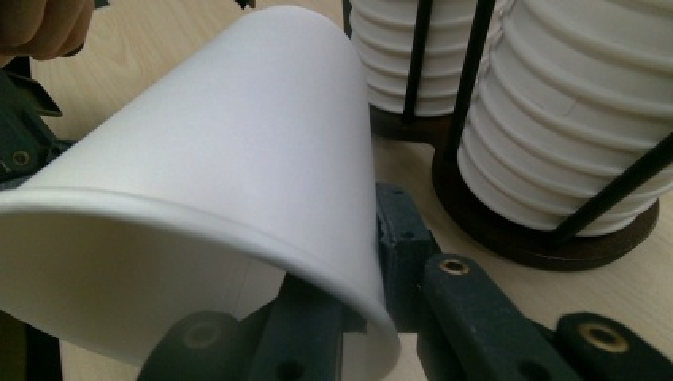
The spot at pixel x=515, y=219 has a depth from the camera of 157 mm.
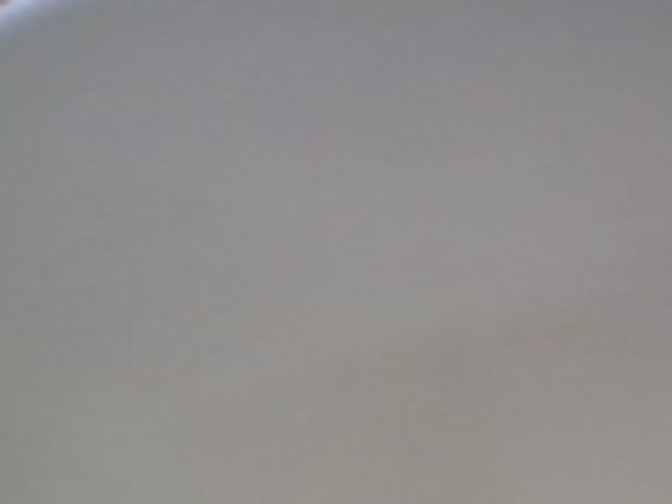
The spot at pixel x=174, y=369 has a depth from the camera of 93 mm.
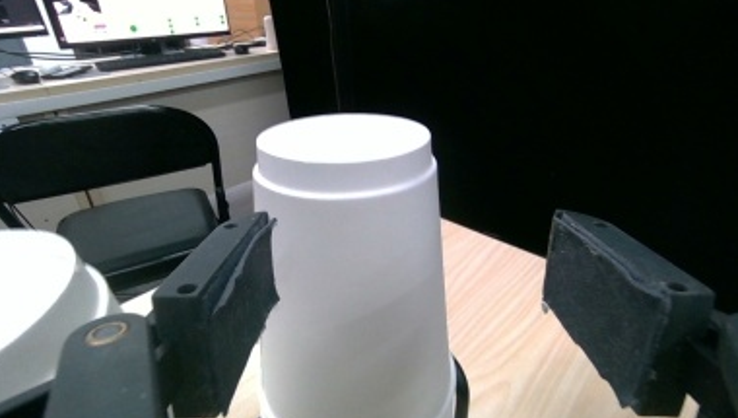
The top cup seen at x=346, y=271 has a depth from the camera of 135 mm.
